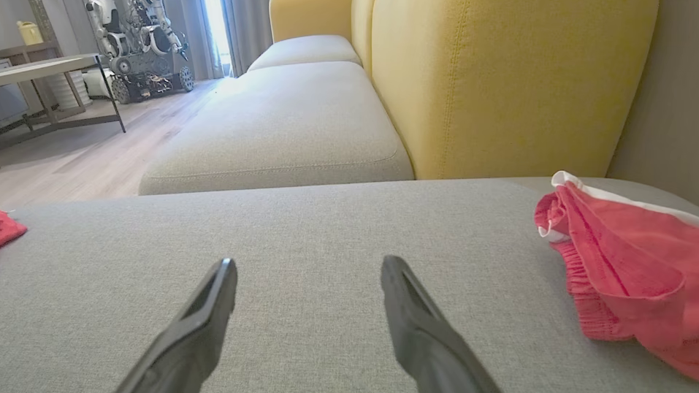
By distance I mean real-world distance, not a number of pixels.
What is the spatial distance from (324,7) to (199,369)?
9.843 feet

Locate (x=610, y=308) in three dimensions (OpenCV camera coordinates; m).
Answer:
(0.158, 0.068, 0.227)

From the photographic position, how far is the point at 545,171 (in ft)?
2.154

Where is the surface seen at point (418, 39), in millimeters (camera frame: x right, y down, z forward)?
(125, -290, 724)

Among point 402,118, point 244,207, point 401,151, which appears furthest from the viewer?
point 402,118

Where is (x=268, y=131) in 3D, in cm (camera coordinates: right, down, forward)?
(-17.7, -14.2, 78.7)

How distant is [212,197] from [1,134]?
2.955 m

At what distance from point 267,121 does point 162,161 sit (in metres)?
0.253

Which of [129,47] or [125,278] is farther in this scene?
[129,47]

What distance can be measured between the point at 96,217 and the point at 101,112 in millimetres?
3006

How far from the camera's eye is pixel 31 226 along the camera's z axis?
0.448 m

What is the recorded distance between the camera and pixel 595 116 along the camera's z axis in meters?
0.621

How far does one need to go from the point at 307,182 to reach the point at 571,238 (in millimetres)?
477

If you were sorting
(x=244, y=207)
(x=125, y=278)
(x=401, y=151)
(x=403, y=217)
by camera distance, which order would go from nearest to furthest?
(x=125, y=278) → (x=403, y=217) → (x=244, y=207) → (x=401, y=151)

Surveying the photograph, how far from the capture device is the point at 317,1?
272.1 cm

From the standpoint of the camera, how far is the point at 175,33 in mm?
3334

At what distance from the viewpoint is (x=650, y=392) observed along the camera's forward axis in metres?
0.228

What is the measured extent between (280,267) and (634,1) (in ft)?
1.967

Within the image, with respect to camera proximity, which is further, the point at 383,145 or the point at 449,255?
the point at 383,145

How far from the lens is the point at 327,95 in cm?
104.8

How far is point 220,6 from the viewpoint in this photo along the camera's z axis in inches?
137.30

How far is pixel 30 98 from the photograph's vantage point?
241.3cm
